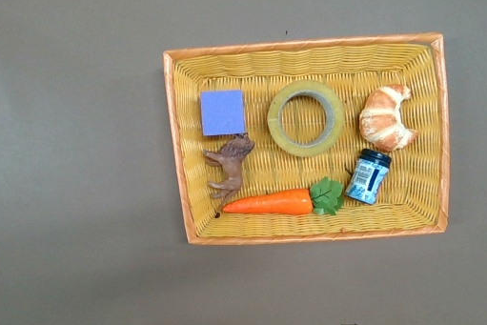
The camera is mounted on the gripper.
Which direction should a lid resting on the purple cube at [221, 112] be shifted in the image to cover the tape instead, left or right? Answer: right
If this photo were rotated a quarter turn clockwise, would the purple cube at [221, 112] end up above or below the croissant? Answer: above
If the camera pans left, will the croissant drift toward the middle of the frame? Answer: no
